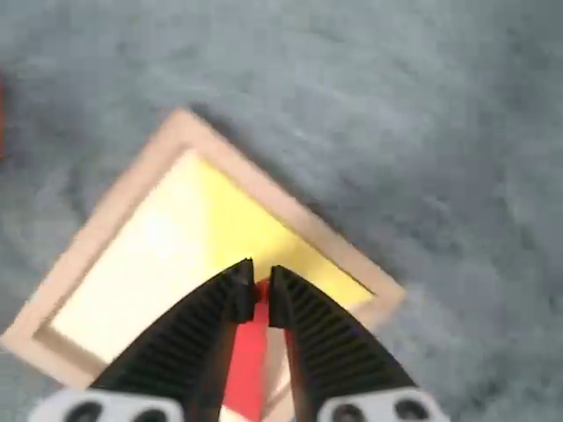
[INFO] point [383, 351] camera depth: 89 mm
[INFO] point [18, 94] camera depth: 152 mm
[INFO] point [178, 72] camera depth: 152 mm
